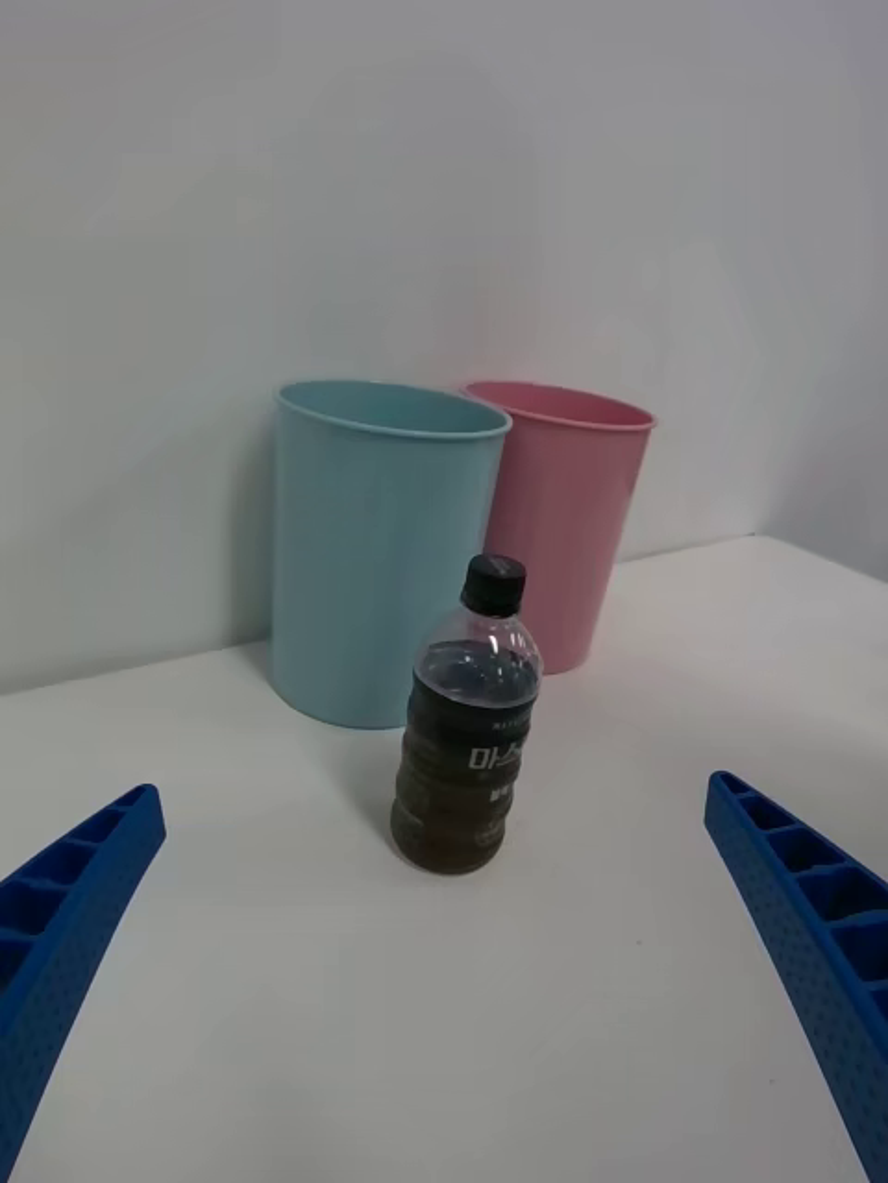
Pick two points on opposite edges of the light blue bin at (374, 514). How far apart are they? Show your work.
True size ≈ 26.5 cm
Edges: (354, 727), (397, 386)
Size in pixels = √((397 − 354)² + (727 − 386)²) = 344 px
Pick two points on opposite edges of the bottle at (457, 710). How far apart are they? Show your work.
True size ≈ 6.5 cm
Edges: (408, 699), (527, 727)
Size in pixels = √((527 − 408)² + (727 − 699)²) = 122 px
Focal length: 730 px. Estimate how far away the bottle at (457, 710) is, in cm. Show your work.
Distance from the camera = focal length × true size / size in pixels = 730 × 6.5 / 122 = 38.9 cm
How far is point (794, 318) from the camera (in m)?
0.896
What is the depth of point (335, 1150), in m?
0.272
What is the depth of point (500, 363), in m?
0.656
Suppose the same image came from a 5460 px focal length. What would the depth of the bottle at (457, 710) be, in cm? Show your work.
Distance from the camera = focal length × true size / size in pixels = 5460 × 6.5 / 122 = 290.9 cm
